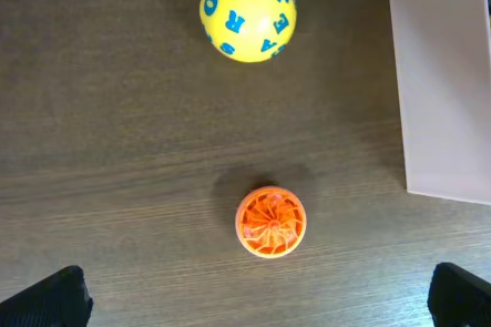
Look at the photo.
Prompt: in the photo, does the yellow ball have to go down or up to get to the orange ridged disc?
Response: down

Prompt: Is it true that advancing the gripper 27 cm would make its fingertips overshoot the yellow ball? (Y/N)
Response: Y

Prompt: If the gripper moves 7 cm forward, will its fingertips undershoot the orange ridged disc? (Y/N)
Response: Y

